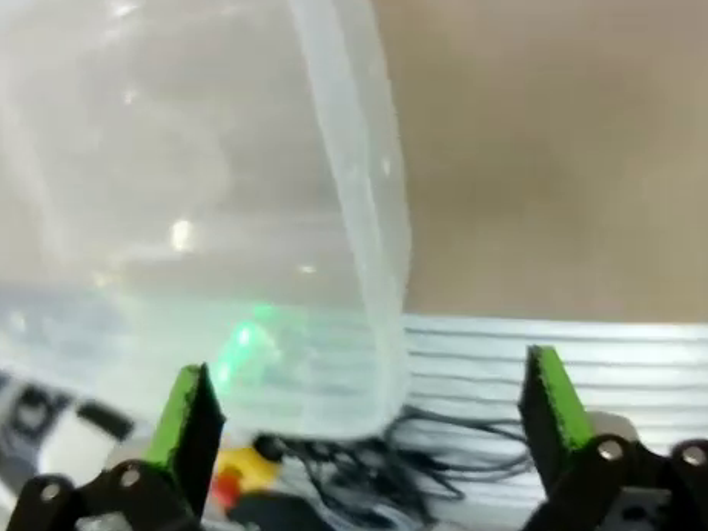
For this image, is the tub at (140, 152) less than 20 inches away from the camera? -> Yes.
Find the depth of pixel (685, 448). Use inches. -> Somewhere near 3.6 inches.
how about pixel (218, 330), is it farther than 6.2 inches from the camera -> Yes.
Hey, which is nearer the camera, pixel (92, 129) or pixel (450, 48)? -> Going with pixel (450, 48).
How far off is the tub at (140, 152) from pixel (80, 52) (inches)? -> It's about 2.8 inches.
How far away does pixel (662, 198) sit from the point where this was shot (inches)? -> Looks like 8.7 inches.
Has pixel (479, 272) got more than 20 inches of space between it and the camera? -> No.
